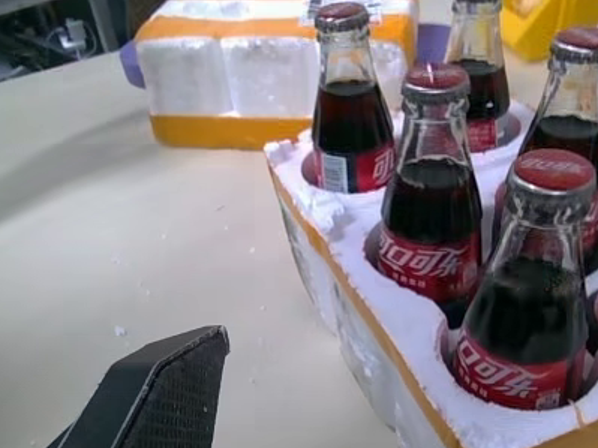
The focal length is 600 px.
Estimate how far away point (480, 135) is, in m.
0.362
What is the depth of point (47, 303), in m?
0.428
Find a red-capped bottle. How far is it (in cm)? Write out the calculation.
Position in the image: (352, 132)
Opposite edges: (352, 3), (352, 192)
Size in the image = 192 - 3 = 189 px
Actual size ≈ 9.7 cm
Distance = focal length × actual size / size in the image = 600 × 9.7 / 189 = 30.8 cm
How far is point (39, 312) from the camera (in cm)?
42.2
